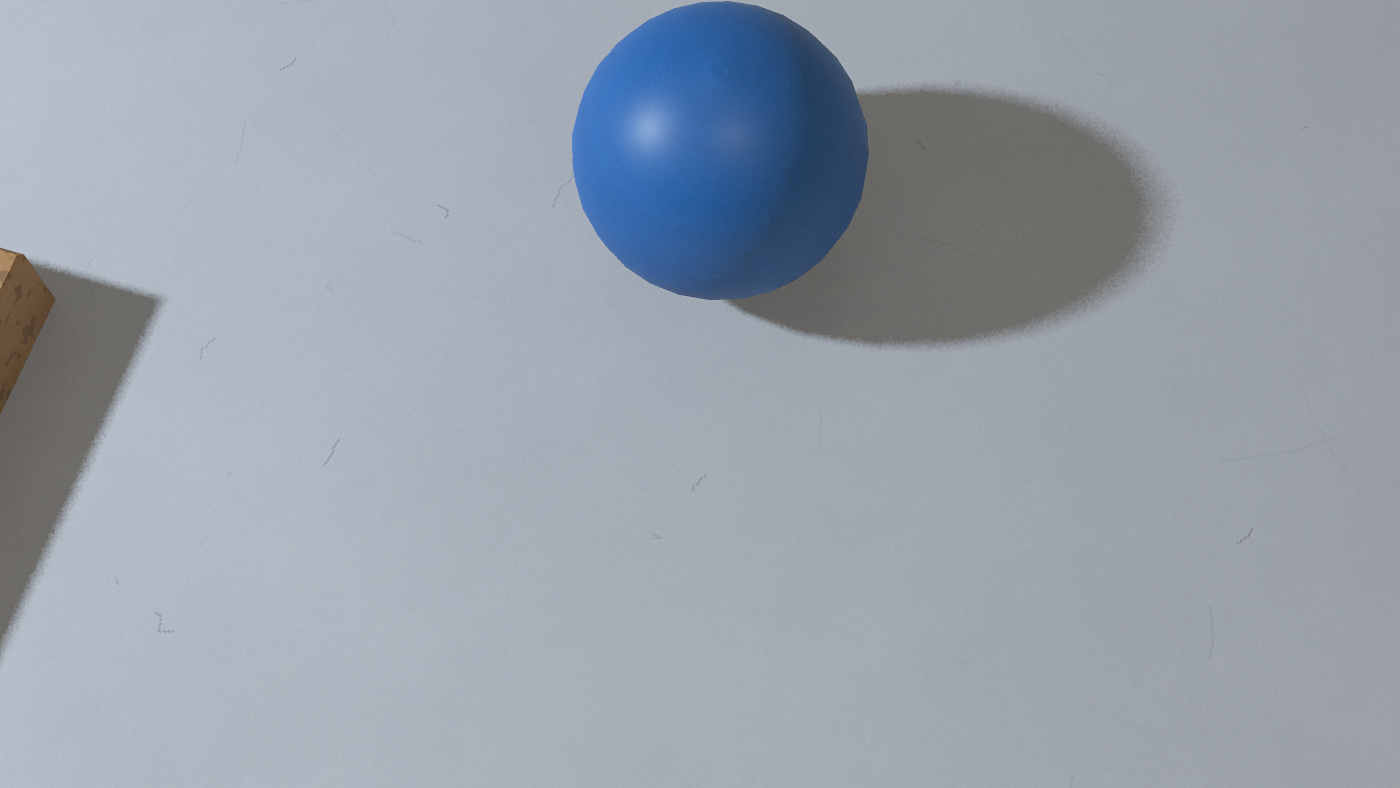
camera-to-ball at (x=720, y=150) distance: 35.0 cm
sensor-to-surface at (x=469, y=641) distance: 37.0 cm
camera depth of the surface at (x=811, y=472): 38.3 cm
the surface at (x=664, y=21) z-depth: 36.4 cm
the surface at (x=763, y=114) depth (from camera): 35.1 cm
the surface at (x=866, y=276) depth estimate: 39.9 cm
